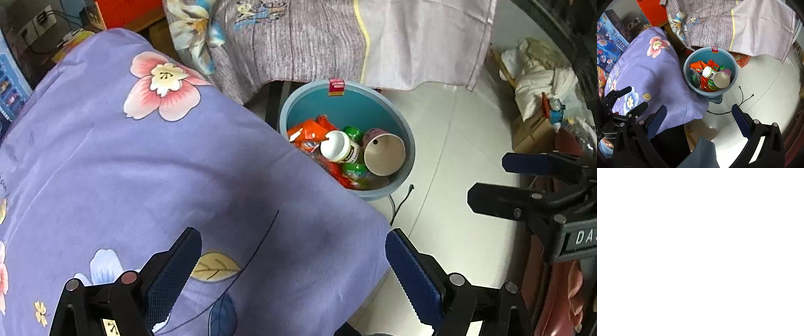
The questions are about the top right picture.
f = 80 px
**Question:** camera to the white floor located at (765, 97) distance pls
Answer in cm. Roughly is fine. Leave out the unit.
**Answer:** 60

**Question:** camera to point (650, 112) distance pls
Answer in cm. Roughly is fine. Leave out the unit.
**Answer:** 23

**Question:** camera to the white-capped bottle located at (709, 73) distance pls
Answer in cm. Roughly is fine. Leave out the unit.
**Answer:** 35

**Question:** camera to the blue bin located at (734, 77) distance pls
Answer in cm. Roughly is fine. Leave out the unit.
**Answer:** 29

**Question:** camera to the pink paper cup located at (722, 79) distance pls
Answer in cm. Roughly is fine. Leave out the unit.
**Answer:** 32

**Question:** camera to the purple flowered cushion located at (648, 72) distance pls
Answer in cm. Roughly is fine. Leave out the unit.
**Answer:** 29

